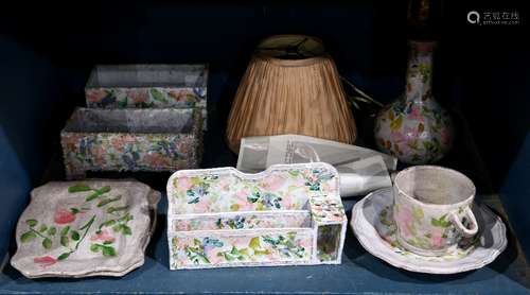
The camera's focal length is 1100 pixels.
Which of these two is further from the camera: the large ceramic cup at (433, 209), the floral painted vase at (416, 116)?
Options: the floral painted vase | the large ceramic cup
the floral painted vase
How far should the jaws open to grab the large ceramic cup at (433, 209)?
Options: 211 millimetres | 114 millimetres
114 millimetres
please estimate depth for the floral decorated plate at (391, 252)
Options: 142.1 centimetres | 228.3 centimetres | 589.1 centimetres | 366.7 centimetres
142.1 centimetres
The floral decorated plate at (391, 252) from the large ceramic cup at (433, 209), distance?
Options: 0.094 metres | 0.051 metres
0.094 metres
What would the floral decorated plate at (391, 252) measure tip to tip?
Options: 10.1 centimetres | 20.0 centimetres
20.0 centimetres
